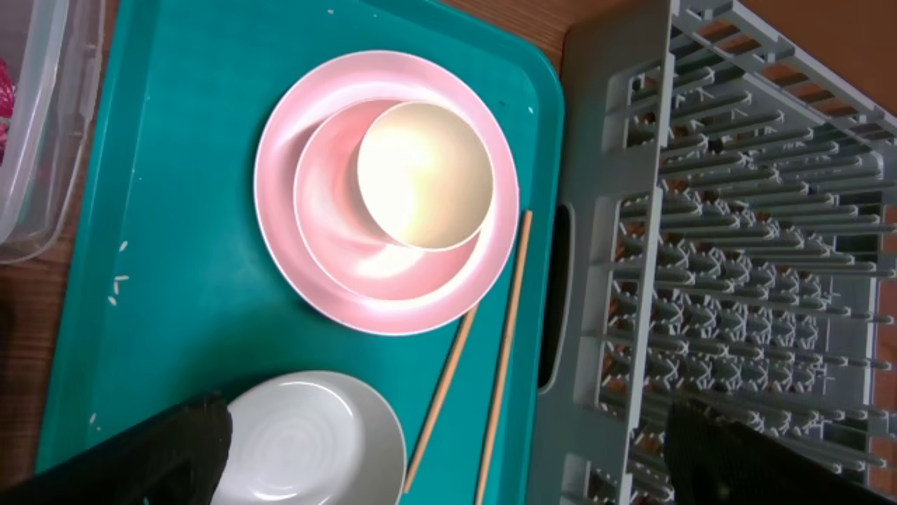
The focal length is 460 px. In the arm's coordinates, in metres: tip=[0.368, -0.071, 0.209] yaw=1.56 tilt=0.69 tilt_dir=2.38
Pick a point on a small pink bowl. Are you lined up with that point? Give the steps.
Small pink bowl: pixel (330, 211)
Where the gripper would land if lowered vertically: (279, 315)
Error right in the picture ~ 0.025 m
Error up in the picture ~ 0.063 m
Picture right, in the arm's axes = (cos(yaw), sin(yaw)) = (cos(1.56), sin(1.56)) = (0.011, 1.000)
Picture up, in the arm's axes = (-sin(yaw), cos(yaw)) = (-1.000, 0.011)
Move = error right * picture right + error up * picture up = 0.025 * (0.011, 1.000) + 0.063 * (-1.000, 0.011) = (-0.063, 0.026) m
Target = tip + move = (0.368, -0.071) + (-0.063, 0.026) = (0.305, -0.045) m
Distance to move = sqrt((-0.063)**2 + 0.026**2) = 0.068 m
Lined up (within 0.02 m)? 0.068 >= 0.02, so no
